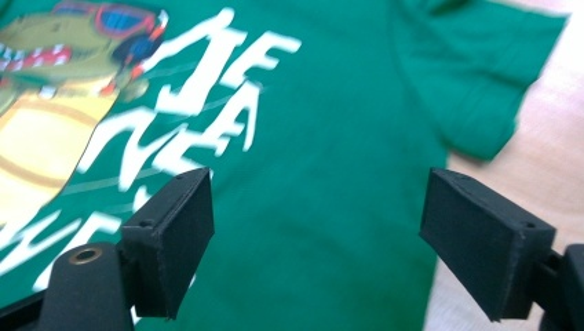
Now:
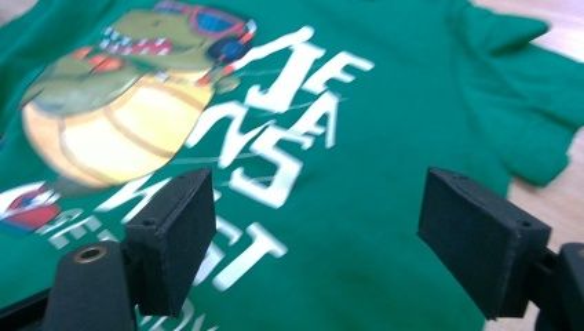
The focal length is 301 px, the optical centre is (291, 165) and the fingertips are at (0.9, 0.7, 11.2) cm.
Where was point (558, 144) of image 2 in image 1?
[505, 108]
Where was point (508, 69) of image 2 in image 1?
[450, 29]
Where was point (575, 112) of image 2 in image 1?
[523, 68]
